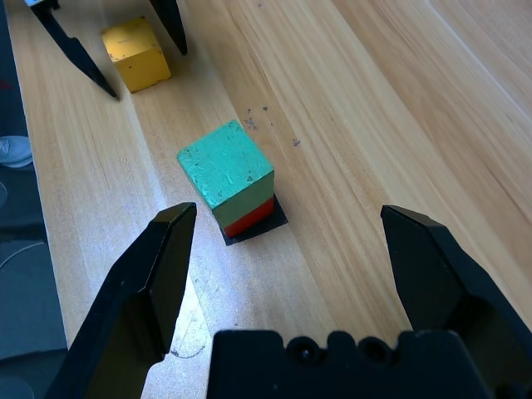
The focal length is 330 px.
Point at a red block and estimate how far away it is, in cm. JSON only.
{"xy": [248, 218], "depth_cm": 23.0}
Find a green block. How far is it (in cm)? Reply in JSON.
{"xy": [226, 174], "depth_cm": 18.2}
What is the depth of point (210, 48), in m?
0.324
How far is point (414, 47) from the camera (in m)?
0.318
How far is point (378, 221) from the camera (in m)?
0.252
